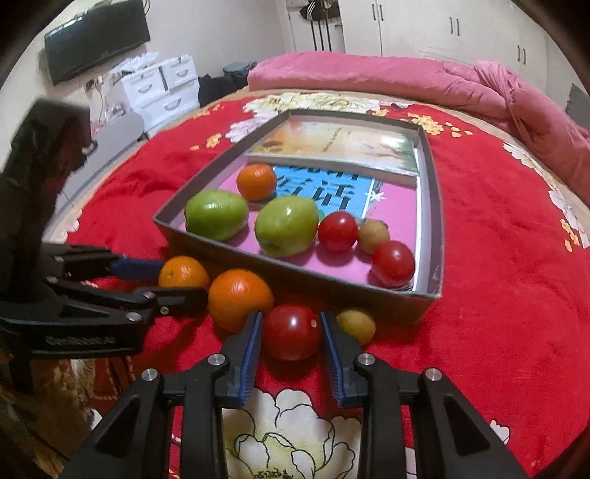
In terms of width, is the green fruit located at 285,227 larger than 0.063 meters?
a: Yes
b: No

b

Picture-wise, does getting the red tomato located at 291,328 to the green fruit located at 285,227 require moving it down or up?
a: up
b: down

a

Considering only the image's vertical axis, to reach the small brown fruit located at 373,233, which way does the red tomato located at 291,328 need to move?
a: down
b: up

b

